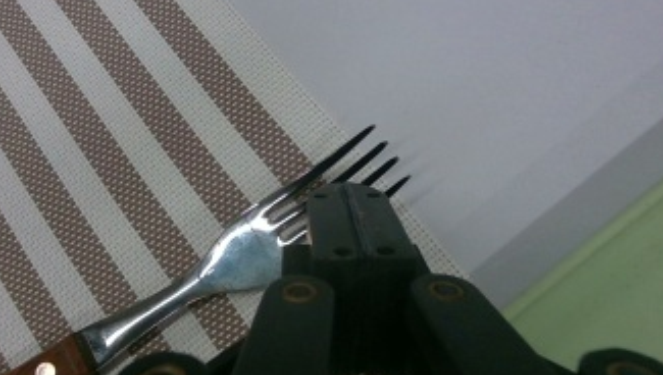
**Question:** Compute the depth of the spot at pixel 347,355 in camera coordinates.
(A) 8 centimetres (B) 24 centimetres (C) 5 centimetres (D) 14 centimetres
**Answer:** (A) 8 centimetres

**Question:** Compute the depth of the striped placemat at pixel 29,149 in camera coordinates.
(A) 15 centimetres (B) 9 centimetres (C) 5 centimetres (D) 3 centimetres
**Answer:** (A) 15 centimetres

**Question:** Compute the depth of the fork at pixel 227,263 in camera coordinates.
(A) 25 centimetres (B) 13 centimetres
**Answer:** (B) 13 centimetres

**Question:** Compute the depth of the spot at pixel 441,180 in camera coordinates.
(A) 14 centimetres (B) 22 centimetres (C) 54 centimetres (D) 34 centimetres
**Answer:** (A) 14 centimetres

